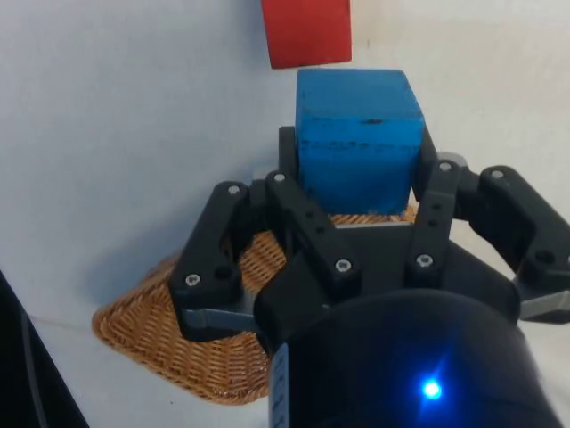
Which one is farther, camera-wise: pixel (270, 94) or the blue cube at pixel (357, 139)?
pixel (270, 94)
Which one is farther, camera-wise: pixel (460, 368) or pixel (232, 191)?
pixel (232, 191)
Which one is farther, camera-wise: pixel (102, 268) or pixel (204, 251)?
pixel (102, 268)
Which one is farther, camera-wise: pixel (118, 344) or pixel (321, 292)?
pixel (118, 344)
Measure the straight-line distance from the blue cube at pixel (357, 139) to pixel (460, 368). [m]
0.102
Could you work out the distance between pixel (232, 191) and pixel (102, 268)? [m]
0.374
